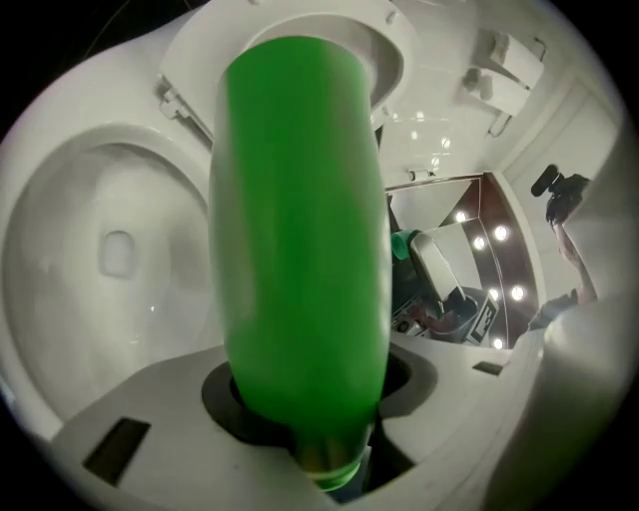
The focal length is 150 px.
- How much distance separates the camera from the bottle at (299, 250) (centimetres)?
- Somewhere near 3.7 centimetres.
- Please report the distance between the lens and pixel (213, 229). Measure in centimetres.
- About 4.4 centimetres from the camera.
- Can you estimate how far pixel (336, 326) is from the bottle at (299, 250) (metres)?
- The distance is about 0.024 metres.
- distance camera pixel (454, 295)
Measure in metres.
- Somewhere near 0.116 metres.
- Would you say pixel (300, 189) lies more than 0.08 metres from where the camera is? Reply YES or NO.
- NO
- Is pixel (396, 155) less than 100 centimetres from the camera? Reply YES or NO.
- YES
